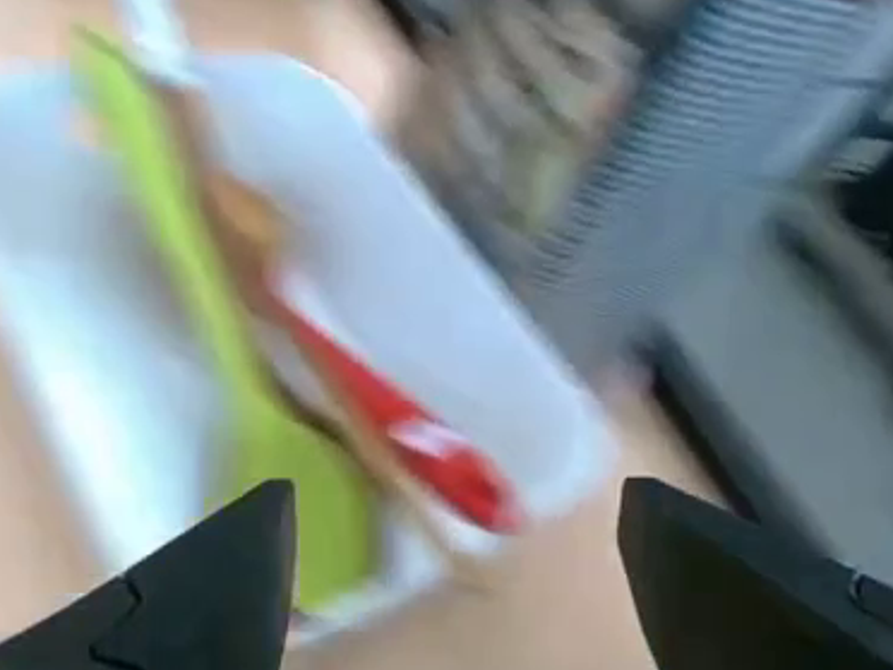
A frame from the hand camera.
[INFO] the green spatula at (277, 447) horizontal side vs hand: Left
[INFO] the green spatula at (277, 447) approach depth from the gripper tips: 0.126 metres
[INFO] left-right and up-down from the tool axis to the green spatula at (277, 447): Left by 0.044 metres / down by 0.050 metres
